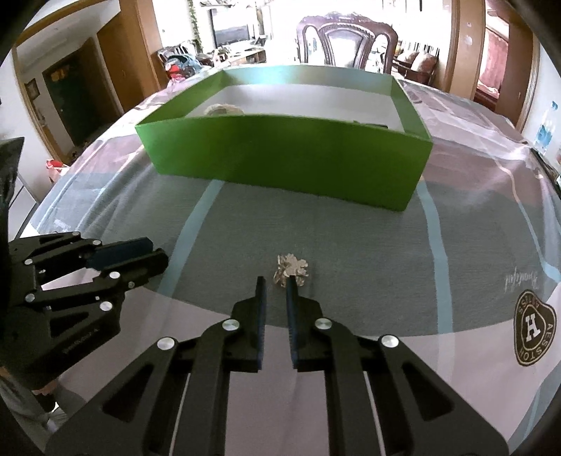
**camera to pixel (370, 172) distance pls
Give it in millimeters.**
145 mm

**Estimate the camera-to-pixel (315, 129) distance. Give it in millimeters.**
132 mm

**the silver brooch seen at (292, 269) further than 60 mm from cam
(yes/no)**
Yes

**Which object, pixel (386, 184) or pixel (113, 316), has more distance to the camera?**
Pixel (386, 184)

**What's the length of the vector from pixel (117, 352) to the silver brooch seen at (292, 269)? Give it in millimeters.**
151 mm

